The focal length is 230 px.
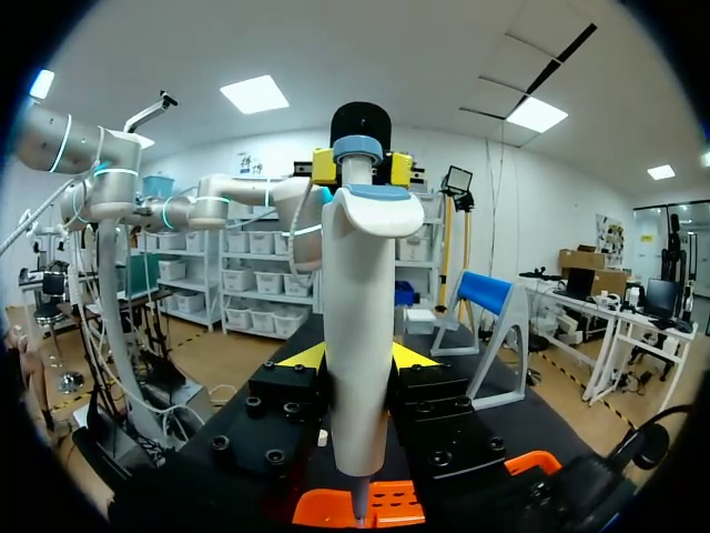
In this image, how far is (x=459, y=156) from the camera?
258.6 cm

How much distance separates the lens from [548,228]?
254.2 cm

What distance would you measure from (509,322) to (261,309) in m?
2.60

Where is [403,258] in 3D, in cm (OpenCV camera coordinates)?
(40.9, -1.8, 219.9)

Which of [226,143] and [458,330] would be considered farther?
[226,143]

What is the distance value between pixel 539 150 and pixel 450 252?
2.19 m

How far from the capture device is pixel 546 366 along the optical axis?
1627 millimetres

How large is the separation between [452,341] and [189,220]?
1.01 meters

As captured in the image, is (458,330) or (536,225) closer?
(458,330)

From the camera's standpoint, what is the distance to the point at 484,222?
8.542 feet

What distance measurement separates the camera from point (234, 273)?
2.27 meters

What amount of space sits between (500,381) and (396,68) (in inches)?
87.21

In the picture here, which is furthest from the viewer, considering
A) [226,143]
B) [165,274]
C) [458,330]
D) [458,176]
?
[226,143]

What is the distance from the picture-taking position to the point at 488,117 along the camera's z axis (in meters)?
2.01

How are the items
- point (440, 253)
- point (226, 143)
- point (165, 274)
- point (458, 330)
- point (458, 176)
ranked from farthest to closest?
point (226, 143), point (165, 274), point (440, 253), point (458, 176), point (458, 330)

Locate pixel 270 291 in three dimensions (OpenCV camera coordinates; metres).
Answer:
(-0.954, 0.333, 2.349)

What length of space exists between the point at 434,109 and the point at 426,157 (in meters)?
0.64

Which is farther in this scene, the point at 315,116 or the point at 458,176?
the point at 315,116

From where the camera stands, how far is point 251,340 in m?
2.31

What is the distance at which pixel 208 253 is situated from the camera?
2.28 metres

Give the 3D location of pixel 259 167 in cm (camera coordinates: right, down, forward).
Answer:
(-135.0, -124.2, 275.7)

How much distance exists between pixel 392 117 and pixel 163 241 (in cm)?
336.7

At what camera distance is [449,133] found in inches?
101.45
